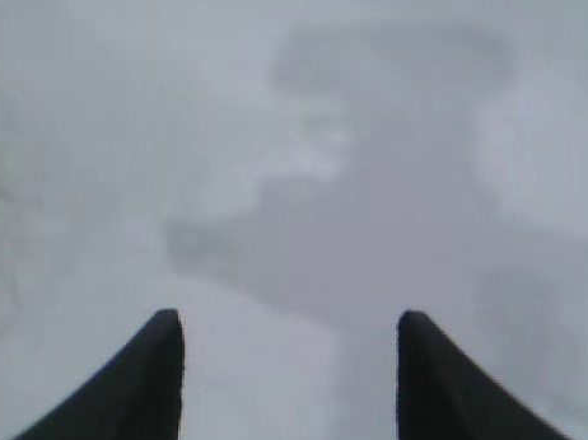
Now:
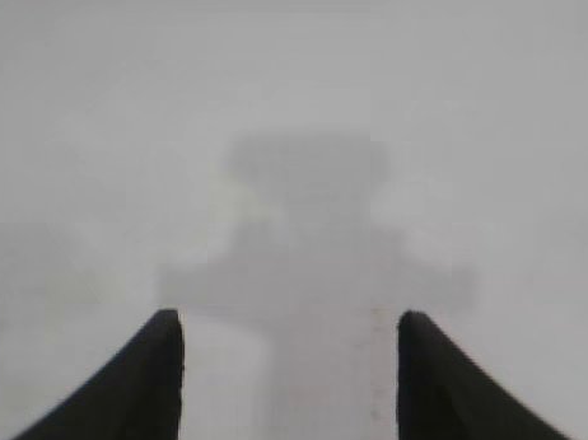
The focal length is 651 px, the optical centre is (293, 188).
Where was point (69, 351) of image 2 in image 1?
[197, 320]
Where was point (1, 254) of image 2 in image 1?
[154, 172]
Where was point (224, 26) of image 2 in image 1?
out of view
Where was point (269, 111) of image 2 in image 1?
[571, 112]
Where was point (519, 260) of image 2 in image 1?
out of view
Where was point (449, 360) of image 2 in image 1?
on the gripper
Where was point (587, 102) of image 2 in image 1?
out of view
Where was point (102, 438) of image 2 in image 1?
on the gripper
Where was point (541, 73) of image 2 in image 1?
out of view
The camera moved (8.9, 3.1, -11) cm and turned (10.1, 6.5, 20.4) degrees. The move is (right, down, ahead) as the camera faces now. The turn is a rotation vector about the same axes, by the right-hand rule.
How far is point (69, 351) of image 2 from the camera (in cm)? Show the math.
In image 1: (197, 320)
Lens distortion: small
Without the rotation = (197, 320) rotated by (-10.1, -6.5, -20.4) degrees = (192, 488)
Disparity in y = 488 - 351 = 137 px
Pixels from centre = 488 - 188 = 300 px
Depth = (focal length * move down - pixels from centre * move ahead) / disparity = (651 * 3.1 - 300 * (-11)) / 137 = (2018.1 - (-3300)) / 137 = 5318.1 / 137 = 38.8 cm
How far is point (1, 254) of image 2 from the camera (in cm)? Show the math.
In image 1: (154, 172)
Lens distortion: small
Without the rotation = (154, 172) rotated by (-10.1, -6.5, -20.4) degrees = (97, 352)
Disparity in y = 352 - 254 = 98 px
Pixels from centre = 352 - 188 = 164 px
Depth = (focal length * move down - pixels from centre * move ahead) / disparity = (651 * 3.1 - 164 * (-11)) / 98 = (2018.1 - (-1804)) / 98 = 3822.1 / 98 = 39.0 cm
